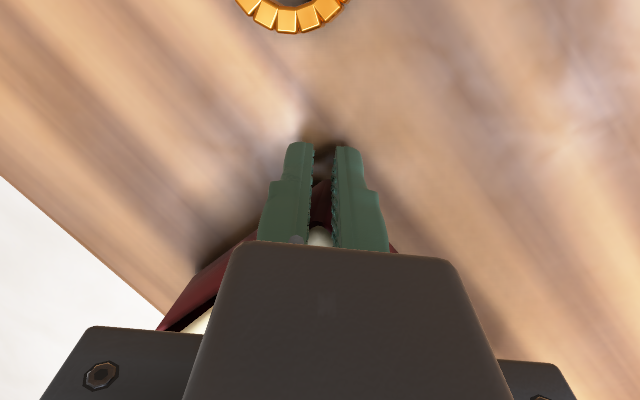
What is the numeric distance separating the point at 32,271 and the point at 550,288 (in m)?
1.582

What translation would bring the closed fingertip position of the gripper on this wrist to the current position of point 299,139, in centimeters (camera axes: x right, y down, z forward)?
(-1.1, -1.1, 0.6)

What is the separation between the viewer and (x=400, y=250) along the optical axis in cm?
19.3

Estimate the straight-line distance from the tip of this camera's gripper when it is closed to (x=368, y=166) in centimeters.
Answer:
2.3

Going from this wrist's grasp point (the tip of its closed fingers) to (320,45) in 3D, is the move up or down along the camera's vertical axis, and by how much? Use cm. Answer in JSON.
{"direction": "up", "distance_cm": 4.7}

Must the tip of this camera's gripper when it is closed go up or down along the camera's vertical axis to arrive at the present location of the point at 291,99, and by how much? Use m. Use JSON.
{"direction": "up", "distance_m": 0.028}

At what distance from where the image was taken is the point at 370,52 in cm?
15.4

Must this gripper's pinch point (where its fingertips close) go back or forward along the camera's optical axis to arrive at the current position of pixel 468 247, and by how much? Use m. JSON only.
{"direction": "forward", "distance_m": 0.019}

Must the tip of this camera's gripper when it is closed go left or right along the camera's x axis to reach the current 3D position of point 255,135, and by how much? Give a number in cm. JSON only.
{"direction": "left", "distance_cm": 3.2}

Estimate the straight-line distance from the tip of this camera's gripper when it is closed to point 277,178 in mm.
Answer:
29

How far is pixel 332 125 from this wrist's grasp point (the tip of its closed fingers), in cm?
1.7

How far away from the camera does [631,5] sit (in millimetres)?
135

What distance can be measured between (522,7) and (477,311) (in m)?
0.147

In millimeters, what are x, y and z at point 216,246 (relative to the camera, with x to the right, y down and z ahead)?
(-58, 26, 208)

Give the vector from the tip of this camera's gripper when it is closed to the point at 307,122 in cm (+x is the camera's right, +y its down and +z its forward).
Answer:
(-0.7, -1.8, 0.2)

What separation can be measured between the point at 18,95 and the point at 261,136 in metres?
0.124

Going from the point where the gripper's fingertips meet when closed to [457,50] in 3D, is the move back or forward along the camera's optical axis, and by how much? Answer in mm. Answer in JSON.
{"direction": "back", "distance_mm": 19}

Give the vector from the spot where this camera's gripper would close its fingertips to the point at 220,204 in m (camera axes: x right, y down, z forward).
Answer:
(-0.054, 0.020, 0.028)

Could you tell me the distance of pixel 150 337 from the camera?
0.061 m

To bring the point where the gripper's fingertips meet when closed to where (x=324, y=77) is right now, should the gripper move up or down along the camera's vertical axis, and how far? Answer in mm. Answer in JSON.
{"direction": "up", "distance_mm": 35}
